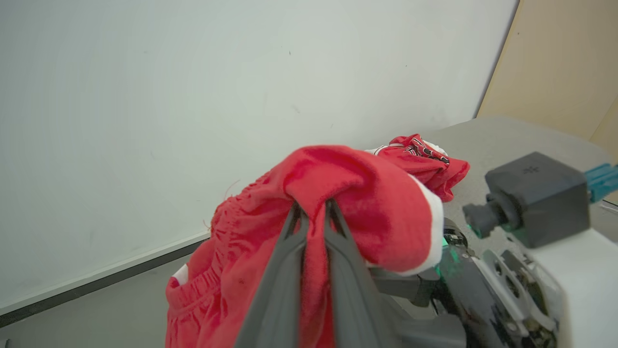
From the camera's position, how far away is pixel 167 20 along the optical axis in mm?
495

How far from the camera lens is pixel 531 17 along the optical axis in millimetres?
1225

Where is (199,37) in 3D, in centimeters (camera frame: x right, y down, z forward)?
(-26.2, -34.8, 54.4)

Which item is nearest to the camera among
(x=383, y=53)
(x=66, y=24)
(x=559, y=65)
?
(x=66, y=24)

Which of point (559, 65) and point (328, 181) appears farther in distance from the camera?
point (559, 65)

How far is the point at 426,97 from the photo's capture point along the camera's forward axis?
1186mm

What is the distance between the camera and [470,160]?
0.648 metres

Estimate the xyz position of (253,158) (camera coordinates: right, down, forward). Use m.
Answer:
(-0.185, -0.088, 0.781)

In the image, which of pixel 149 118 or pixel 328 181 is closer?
pixel 328 181

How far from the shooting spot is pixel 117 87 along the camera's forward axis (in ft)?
1.640

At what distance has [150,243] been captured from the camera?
0.711m

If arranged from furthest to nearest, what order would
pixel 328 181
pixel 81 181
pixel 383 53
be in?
1. pixel 383 53
2. pixel 81 181
3. pixel 328 181

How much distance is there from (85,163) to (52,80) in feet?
0.605

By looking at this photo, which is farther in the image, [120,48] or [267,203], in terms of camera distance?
[120,48]

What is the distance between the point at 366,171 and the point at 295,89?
0.723m

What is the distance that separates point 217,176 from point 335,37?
0.580m

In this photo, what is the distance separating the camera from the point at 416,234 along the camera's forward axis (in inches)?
4.18

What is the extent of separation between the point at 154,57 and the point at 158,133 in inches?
6.99

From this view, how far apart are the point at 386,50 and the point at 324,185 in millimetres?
982

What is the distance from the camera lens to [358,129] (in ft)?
3.298

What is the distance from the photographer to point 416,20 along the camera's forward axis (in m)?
0.900

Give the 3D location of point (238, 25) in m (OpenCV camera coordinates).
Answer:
(-0.177, -0.398, 0.577)

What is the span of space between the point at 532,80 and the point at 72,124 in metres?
2.061
